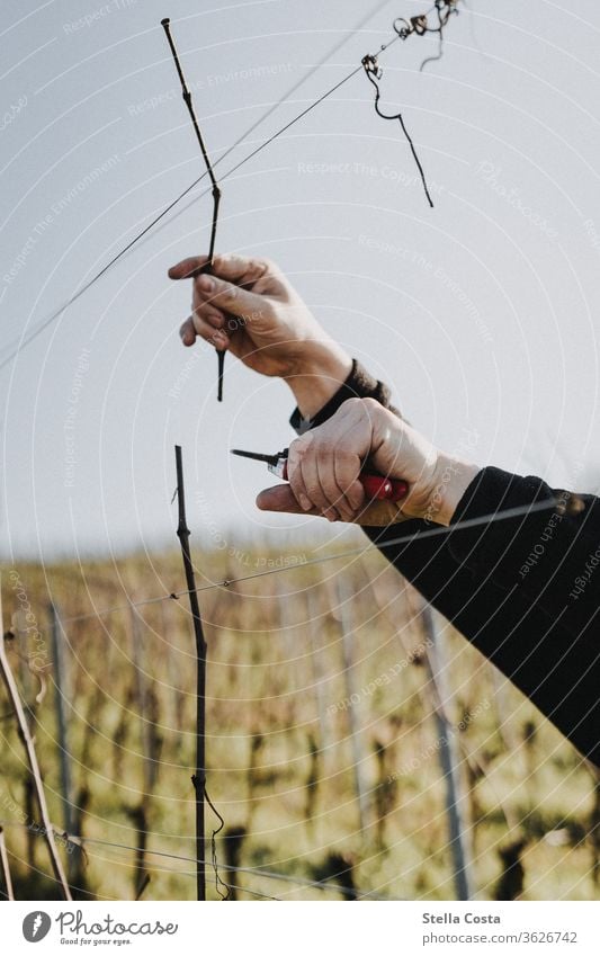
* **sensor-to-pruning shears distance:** 107.7 centimeters.
